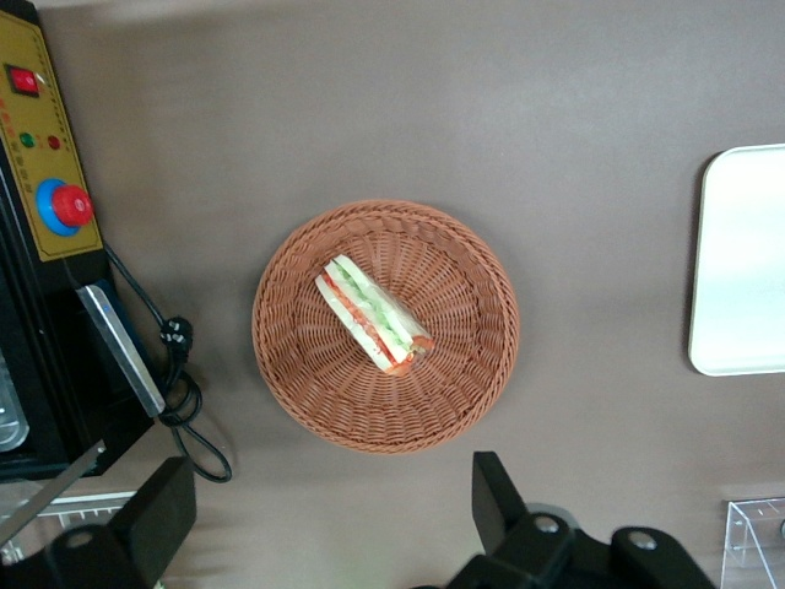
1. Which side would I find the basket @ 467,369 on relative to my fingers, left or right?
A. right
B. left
A
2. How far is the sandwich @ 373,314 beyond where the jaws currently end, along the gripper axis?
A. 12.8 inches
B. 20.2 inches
A
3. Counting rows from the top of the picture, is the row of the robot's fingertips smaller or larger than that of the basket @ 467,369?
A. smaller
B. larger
B
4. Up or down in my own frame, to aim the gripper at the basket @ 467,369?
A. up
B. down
B
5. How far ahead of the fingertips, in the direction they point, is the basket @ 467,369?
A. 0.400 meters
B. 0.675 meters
A
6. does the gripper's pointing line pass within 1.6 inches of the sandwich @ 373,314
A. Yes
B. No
A
